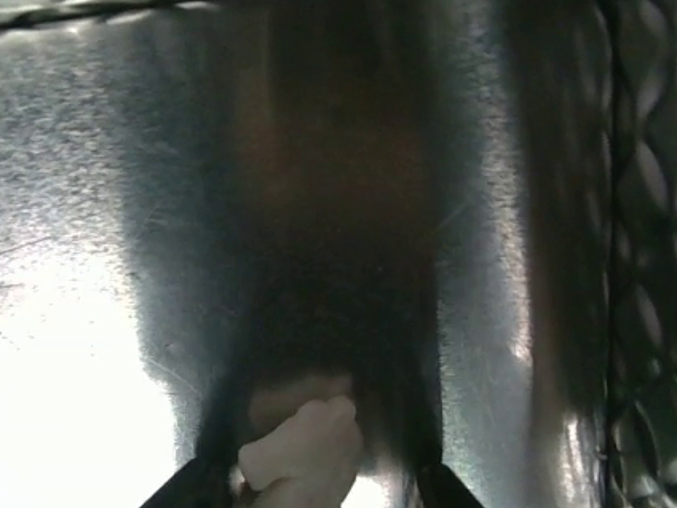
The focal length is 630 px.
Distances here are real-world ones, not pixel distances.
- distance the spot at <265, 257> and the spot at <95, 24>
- Approximately 36mm
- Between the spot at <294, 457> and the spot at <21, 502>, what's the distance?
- Approximately 47mm
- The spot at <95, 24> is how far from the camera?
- Approximately 77mm
